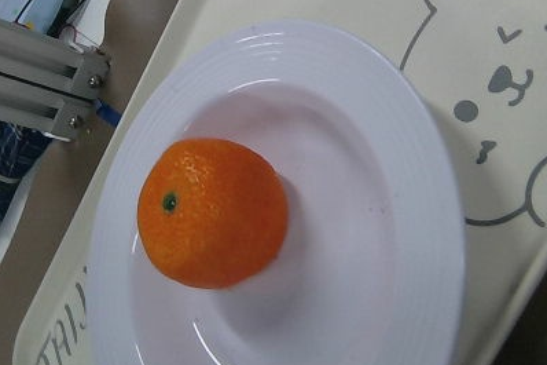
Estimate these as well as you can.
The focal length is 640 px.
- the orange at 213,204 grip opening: 6.8 cm
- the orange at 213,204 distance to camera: 27.6 cm
